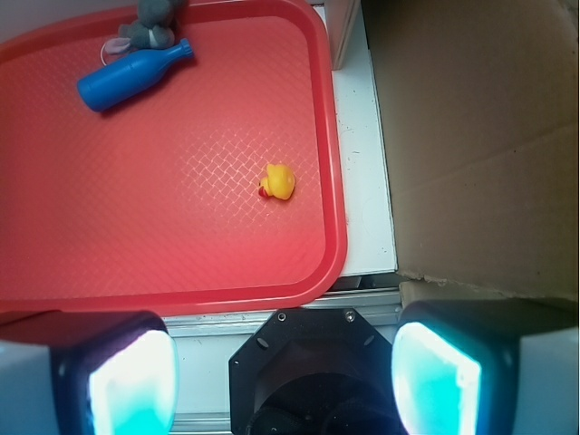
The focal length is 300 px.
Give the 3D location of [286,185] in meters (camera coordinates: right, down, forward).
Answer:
(0.011, -0.034, 0.280)

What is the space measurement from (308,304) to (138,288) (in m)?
0.164

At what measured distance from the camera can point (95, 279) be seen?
0.937 feet

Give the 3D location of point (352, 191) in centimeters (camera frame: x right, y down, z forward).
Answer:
(7.5, -3.0, 29.2)

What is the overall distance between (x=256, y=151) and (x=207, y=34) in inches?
5.36

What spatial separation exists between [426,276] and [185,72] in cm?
29.4

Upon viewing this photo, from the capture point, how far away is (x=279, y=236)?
28.8 cm

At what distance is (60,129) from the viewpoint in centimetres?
29.4

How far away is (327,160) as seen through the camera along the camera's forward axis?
28.2cm

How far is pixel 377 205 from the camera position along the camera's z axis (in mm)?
291

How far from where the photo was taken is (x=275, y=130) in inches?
11.59

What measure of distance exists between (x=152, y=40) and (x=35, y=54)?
0.153 meters

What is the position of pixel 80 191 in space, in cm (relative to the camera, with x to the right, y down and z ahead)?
(-19.6, -3.0, 29.1)

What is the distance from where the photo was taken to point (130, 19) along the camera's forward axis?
0.290 m

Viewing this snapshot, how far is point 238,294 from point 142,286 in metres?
0.094

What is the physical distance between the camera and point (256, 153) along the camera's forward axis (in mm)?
293

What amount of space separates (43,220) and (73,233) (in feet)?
0.120

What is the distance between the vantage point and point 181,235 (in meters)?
0.288
